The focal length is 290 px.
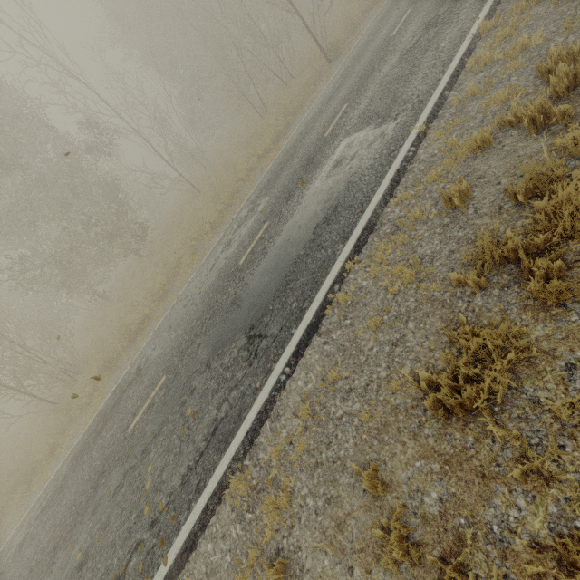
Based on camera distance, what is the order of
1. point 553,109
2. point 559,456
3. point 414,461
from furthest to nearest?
point 553,109
point 414,461
point 559,456

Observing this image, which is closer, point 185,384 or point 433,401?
point 433,401

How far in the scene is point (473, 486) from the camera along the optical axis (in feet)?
8.33

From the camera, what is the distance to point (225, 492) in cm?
423

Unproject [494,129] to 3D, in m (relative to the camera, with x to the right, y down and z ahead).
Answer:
(3.36, -2.64, 4.76)

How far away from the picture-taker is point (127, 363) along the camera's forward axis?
11016mm

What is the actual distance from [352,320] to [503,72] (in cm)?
542

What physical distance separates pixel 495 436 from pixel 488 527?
2.32 feet

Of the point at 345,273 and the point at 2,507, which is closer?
the point at 345,273

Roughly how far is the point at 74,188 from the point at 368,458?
21266 millimetres

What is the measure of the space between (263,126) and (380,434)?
19.1 metres

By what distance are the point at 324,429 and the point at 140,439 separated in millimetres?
4851

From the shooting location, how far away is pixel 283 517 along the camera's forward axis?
11.6 ft

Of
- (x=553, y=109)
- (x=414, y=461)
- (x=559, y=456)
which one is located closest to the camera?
(x=559, y=456)

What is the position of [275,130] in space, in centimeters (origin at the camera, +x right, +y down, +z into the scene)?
(-78, -826, 1505)

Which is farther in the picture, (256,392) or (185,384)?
(185,384)

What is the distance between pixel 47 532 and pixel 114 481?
2883 millimetres

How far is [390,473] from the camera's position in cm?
302

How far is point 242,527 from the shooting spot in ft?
12.6

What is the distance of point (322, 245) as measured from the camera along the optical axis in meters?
5.96

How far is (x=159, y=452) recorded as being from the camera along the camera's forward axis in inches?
224

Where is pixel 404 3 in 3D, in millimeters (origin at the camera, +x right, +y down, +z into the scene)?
(4589, -11482, 11609)

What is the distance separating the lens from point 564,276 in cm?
295
